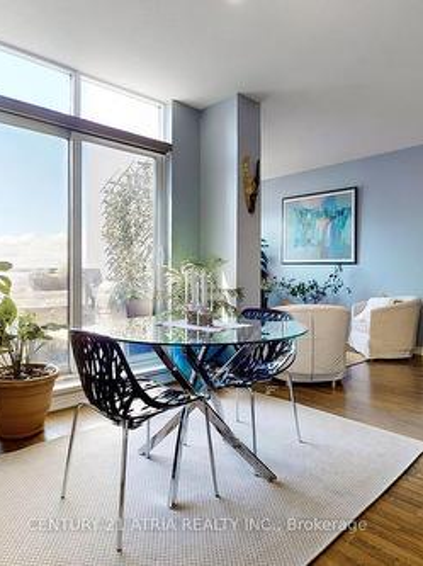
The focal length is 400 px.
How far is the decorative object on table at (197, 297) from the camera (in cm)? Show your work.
Endpoints: (198, 268), (198, 326)
Actual size ≈ 33.9 cm
Size in the image = 326 - 268 = 58 px
Distance from the camera = focal length × actual size / size in the image = 400 × 33.9 / 58 = 233.8 cm
